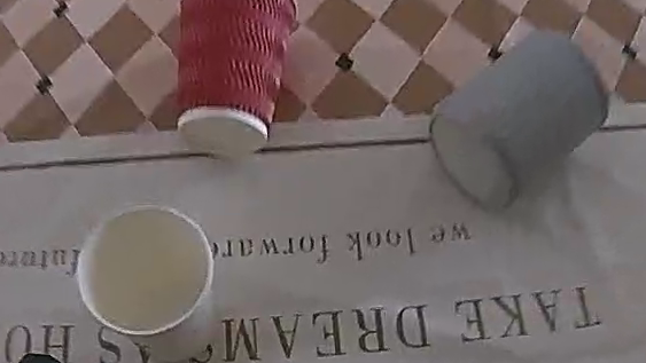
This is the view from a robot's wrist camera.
To grab the red ribbed cup located at (234, 62) from the side while staying clear of the grey cup located at (518, 118), approach from its right or left side, camera's view?
Answer: left
Excluding the object nearer the right edge of the view, which one remains, the red ribbed cup located at (234, 62) or the grey cup located at (518, 118)?
Answer: the red ribbed cup
